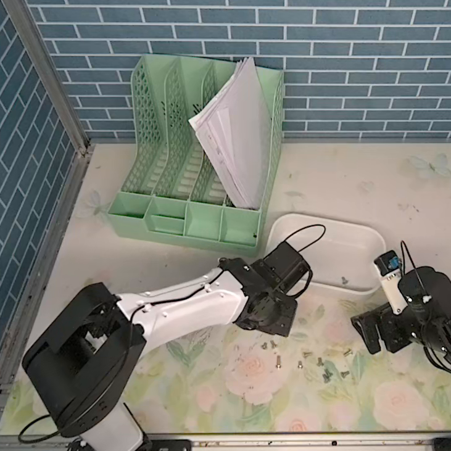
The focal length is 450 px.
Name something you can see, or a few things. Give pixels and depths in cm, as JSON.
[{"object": "white paper stack", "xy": [232, 128], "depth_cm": 92.3}]
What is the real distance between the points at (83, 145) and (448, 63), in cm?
97.2
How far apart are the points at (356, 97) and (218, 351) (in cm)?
68.6
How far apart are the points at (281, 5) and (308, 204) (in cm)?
45.5
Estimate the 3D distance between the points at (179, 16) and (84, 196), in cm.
49.6
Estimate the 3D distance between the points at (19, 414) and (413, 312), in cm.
70.9
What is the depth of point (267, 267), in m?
0.701
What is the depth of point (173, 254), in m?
1.002
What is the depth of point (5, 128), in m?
0.927
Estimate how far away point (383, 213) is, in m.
1.088
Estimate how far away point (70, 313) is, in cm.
47.4
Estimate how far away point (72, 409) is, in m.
0.436
